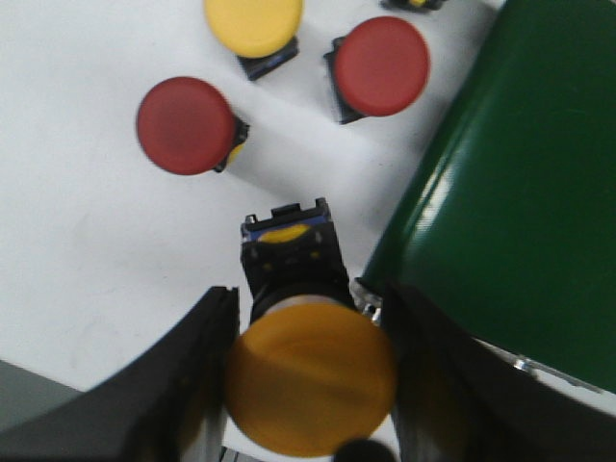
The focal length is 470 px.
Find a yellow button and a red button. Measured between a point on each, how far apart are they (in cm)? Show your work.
Yellow button: at (253, 28), depth ~ 18.3 cm
Red button: at (185, 117), depth ~ 18.6 cm
Offset in the image plane ~ 4.3 cm
Depth offset = 18.6 - 18.3 = 0.3 cm
Straight-line distance = sqrt(offset in the image plane**2 + depth offset**2) = sqrt(4.3**2 + 0.3**2) = 4.3 cm
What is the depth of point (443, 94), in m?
0.26
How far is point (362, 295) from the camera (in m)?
0.21
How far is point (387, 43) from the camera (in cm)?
18.6
